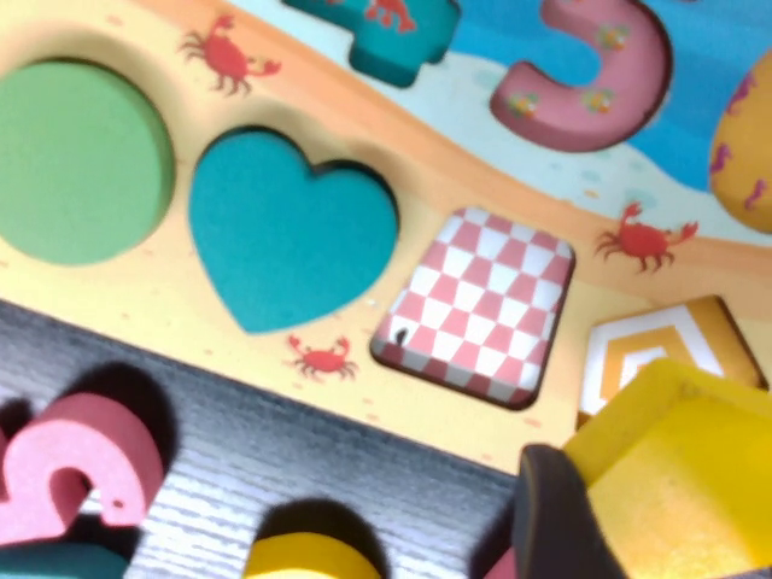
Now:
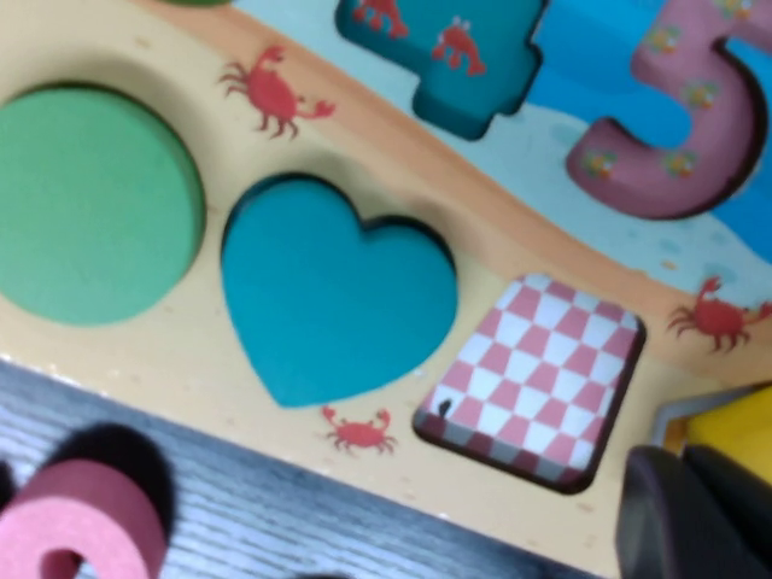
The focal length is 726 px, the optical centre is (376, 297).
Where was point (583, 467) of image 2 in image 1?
[531, 387]
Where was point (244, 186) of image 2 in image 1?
[206, 139]
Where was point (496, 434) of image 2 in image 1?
[450, 360]
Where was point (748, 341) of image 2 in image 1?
[673, 261]
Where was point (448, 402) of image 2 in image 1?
[404, 331]
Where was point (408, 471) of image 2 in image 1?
[371, 394]
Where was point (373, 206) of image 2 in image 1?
[320, 152]
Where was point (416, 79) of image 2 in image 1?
[351, 36]
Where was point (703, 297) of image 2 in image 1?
[626, 221]
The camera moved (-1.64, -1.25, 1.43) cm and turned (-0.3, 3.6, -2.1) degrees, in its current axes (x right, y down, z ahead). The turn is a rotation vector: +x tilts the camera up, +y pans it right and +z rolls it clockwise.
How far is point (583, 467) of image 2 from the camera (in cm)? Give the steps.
In image 1: (531, 387)
Lens distortion: small
With the camera's turn undone = (531, 387) rotated by (0.3, -3.6, 2.1) degrees = (481, 387)
Parallax in x = 481 - 583 = -102 px
Pixels from centre = 481 - 376 = 105 px
Depth = (focal length * move right - pixels from centre * move ahead) / parallax = (726 * (-1.64) - 105 * 1.43) / (-102) = (-1190.64 - 150.15) / (-102) = -1340.79 / (-102) = 13.1 cm
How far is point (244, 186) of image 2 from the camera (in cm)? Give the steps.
In image 1: (206, 139)
Lens distortion: small
With the camera's turn undone = (206, 139) rotated by (0.3, -3.6, 2.1) degrees = (163, 125)
Parallax in x = 163 - 244 = -81 px
Pixels from centre = 163 - 376 = -213 px
Depth = (focal length * move right - pixels from centre * move ahead) / parallax = (726 * (-1.64) - (-213) * 1.43) / (-81) = (-1190.64 - (-304.59)) / (-81) = -886.05 / (-81) = 10.9 cm
